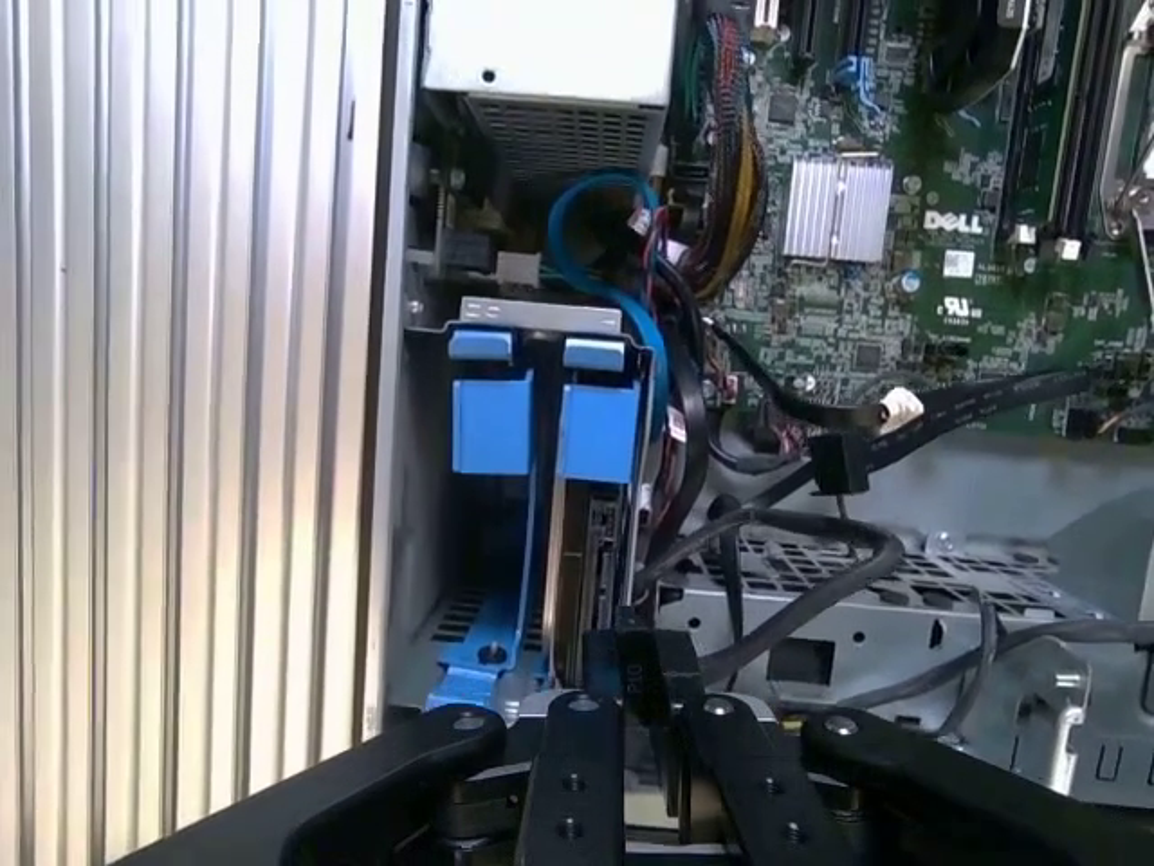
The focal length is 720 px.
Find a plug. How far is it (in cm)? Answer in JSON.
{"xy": [832, 464], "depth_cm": 15.8}
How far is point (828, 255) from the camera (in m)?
0.315
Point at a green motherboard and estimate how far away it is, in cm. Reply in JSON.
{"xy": [938, 217], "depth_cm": 31.5}
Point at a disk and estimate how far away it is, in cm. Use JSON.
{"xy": [595, 558], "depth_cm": 20.7}
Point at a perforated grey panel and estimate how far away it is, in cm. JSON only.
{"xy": [848, 625], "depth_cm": 26.1}
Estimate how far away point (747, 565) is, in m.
0.294
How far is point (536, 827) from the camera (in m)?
0.079
